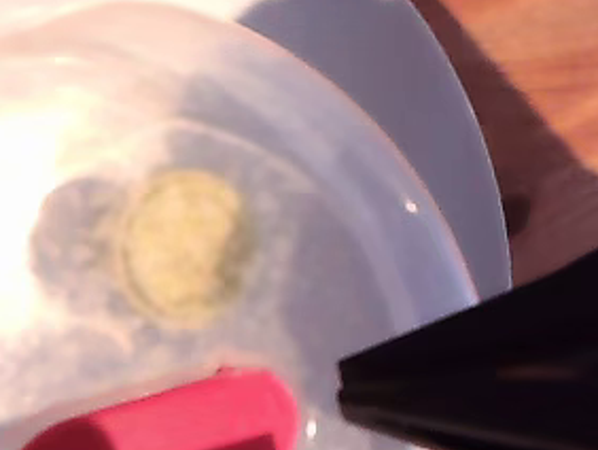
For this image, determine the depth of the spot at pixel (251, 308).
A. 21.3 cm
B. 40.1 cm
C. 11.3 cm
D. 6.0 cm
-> A.
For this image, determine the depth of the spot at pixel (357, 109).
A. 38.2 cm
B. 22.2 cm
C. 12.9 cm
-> B.
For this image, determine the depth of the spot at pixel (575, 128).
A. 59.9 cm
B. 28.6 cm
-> B.
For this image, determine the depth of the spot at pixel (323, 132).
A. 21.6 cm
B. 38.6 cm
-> A.
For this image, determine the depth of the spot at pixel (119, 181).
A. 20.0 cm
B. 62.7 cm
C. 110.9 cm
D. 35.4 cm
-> A.
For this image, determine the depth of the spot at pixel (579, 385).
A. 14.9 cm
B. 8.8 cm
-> A.
